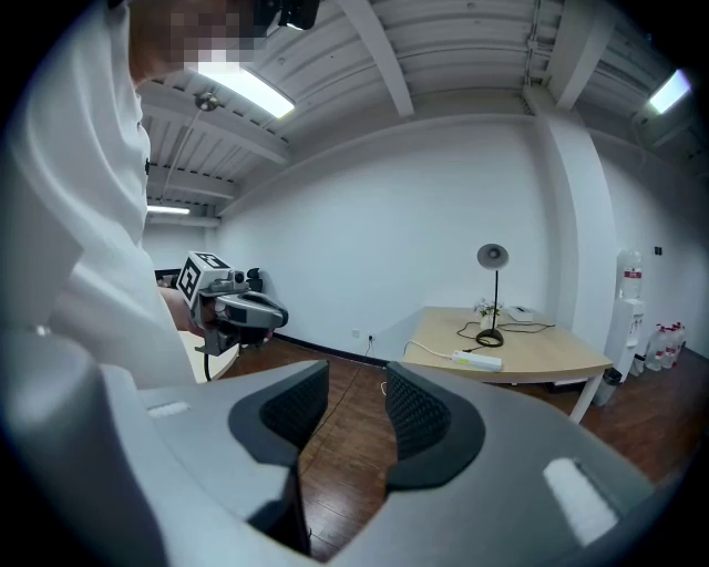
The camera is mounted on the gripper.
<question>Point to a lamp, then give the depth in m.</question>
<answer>493,257, 0.65 metres</answer>
